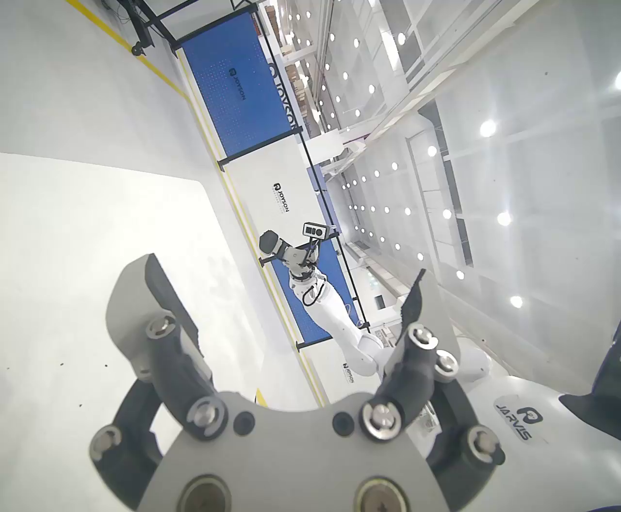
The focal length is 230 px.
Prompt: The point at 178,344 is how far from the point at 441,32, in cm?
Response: 592 cm

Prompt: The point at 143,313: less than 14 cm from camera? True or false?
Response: True

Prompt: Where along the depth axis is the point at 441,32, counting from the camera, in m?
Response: 3.65 m

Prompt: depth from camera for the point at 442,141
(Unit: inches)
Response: 186 in

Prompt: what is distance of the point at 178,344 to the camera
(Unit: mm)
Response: 73 mm

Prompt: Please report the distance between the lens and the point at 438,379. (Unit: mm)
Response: 76 mm

